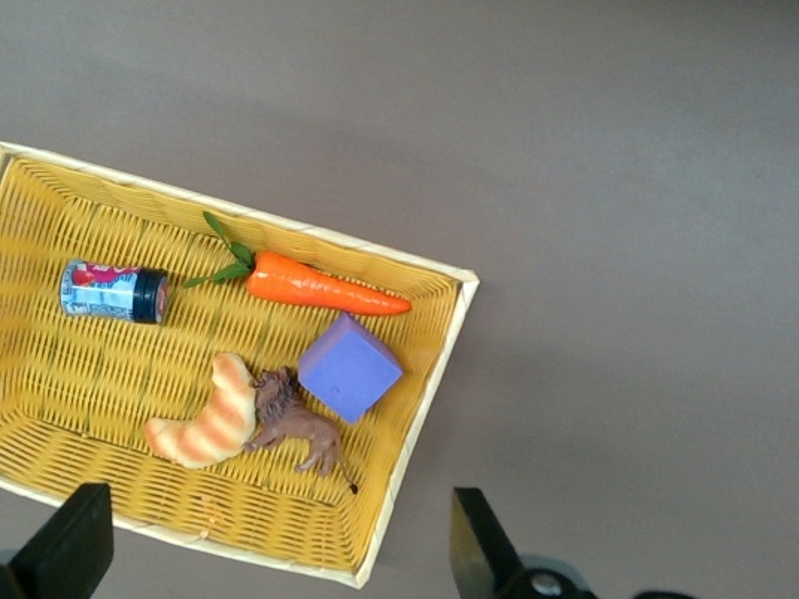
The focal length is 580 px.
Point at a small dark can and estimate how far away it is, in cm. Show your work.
Location: (102, 291)
Edge pixels: (62, 286), (167, 297)
Size in the image = sqrt((167 - 62)^2 + (297 - 286)^2) = 106 px
True size: about 8.3 cm
Depth = focal length * true size / size in the image = 580 * 8.3 / 106 = 45.4 cm
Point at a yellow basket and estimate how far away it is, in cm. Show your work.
Location: (51, 398)
Edge pixels: (145, 534), (238, 205)
Size in the image = sqrt((238 - 145)^2 + (534 - 205)^2) = 342 px
True size: about 28.5 cm
Depth = focal length * true size / size in the image = 580 * 28.5 / 342 = 48.3 cm
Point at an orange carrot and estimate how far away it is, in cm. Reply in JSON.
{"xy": [280, 279], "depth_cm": 48.1}
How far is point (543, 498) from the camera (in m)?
0.549
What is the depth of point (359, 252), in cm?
44.8
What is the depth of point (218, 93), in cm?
49.4
